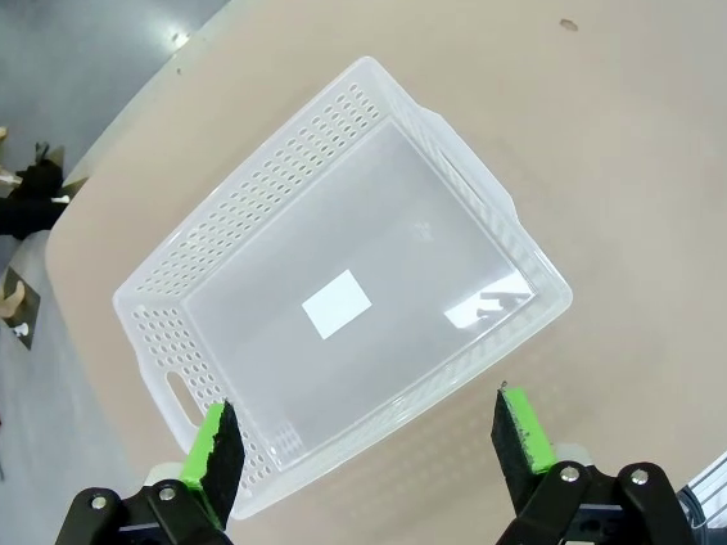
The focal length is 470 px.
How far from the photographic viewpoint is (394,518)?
1.151 feet

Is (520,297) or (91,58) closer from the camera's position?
(520,297)

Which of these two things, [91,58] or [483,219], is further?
[91,58]

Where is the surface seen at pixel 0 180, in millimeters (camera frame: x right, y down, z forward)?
(-1490, -374, 1475)

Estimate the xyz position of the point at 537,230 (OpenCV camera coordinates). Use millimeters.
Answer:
(129, -31, 329)

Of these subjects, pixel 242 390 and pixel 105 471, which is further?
pixel 105 471

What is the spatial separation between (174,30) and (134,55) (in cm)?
21.8

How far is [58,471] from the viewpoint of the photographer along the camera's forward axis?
5.346 feet

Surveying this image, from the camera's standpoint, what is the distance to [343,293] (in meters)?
0.373

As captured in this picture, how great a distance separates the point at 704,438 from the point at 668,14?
35.0cm

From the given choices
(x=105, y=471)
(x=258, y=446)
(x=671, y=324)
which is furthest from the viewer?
(x=105, y=471)

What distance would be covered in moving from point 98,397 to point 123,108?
1.523 meters

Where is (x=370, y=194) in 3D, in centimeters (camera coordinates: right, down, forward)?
(0.6, -6.2, 37.0)

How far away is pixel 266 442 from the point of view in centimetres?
38.8

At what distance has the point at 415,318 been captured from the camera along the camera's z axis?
35.4 cm

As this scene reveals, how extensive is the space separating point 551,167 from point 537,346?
0.134m

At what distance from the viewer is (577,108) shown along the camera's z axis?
32.1 centimetres

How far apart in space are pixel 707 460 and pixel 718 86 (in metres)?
0.301

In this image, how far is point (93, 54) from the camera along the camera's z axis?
170.0cm

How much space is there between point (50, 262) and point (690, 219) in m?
0.673

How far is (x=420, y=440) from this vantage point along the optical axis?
0.348 meters

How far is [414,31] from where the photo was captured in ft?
1.191

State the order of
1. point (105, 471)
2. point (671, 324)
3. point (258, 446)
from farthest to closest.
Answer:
point (105, 471)
point (258, 446)
point (671, 324)
